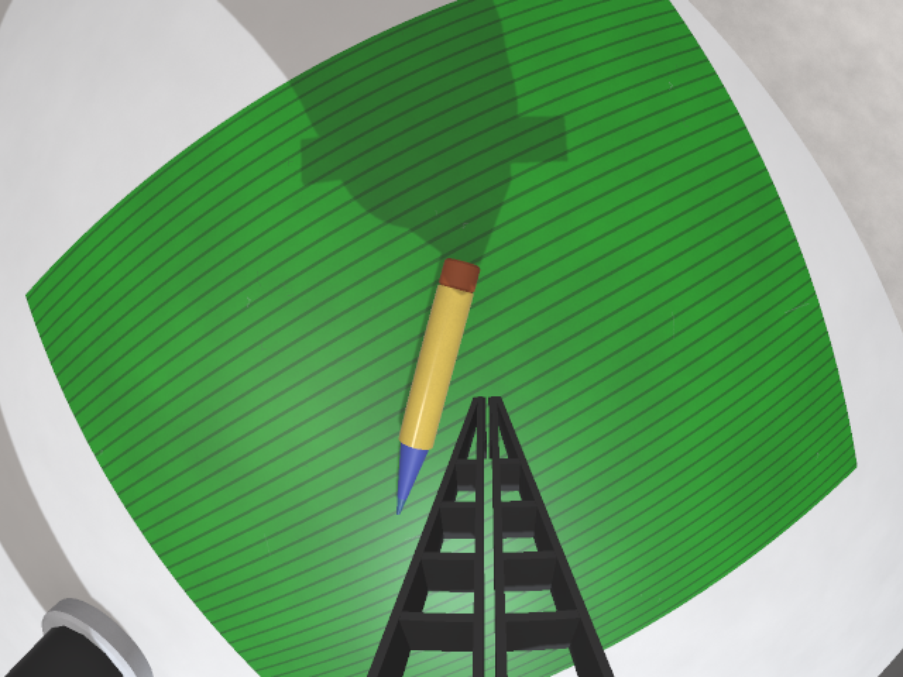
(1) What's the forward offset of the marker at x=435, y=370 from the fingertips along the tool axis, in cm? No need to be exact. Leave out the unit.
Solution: 4
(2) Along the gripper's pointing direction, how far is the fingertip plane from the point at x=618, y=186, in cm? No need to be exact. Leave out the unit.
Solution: 10
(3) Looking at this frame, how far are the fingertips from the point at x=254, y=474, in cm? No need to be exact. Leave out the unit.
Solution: 13
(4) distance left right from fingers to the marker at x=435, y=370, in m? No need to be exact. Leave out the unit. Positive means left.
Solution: 0.02
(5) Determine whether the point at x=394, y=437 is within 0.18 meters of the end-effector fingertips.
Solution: Yes.
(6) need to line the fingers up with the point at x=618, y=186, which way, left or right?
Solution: right
